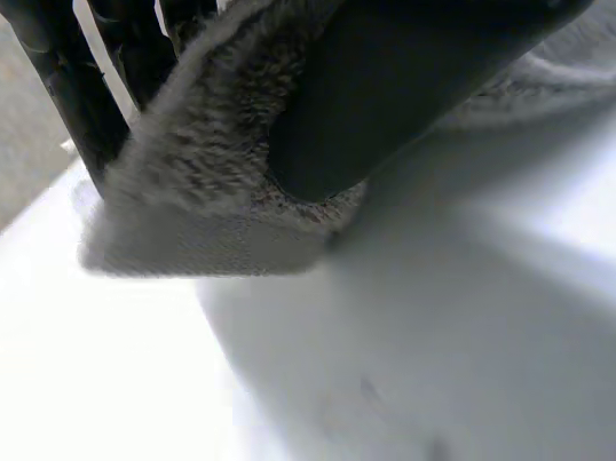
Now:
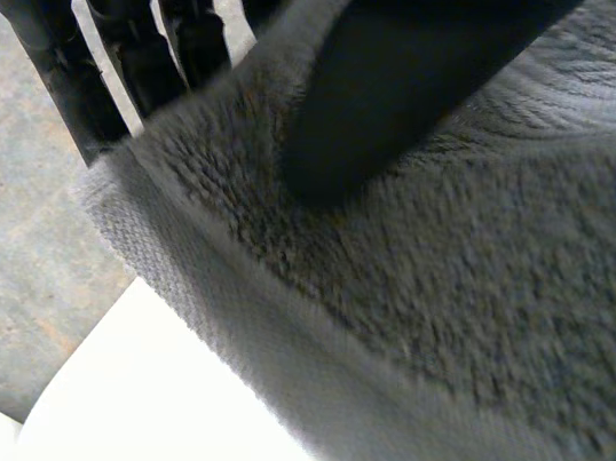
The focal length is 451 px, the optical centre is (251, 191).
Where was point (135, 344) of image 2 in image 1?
[43, 226]
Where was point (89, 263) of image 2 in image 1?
[16, 169]
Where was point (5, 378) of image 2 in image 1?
out of view
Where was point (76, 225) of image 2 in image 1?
[6, 137]
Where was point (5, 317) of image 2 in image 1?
out of view
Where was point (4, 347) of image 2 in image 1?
out of view
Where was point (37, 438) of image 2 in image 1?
out of view
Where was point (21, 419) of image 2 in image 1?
out of view
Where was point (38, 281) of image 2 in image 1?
out of view
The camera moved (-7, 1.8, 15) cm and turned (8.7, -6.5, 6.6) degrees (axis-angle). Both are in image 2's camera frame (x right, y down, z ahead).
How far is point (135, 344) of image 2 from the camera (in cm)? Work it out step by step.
Match in image 1: (43, 226)
Lens distortion: small
Corrected for the turn = (43, 226) rotated by (-8.7, 6.5, -6.6) degrees = (107, 314)
Shift in y = 314 - 344 = -30 px
Pixels from centre = 314 - 191 = 123 px
Depth = (focal length * move down - pixels from centre * move ahead) / shift = (451 * 1.8 - 123 * 15) / (-30) = (811.8 - 1845) / (-30) = -1033.2 / (-30) = 34.4 cm
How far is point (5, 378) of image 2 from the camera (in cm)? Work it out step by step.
Match in image 1: out of view, so can't triangulate
Depth: about 45.6 cm
